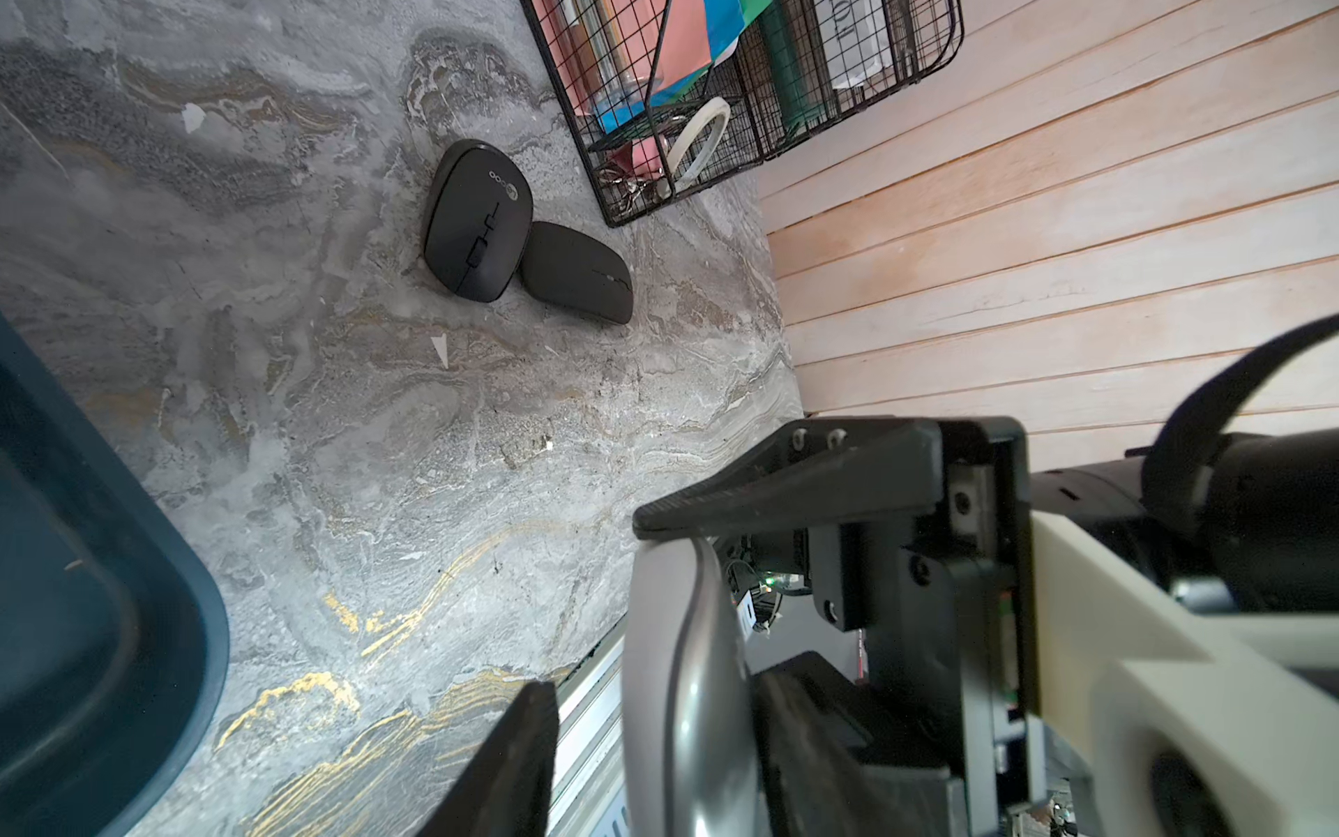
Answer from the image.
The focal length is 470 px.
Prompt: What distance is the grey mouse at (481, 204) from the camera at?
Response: 275 mm

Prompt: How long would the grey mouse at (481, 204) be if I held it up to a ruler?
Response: 88 mm

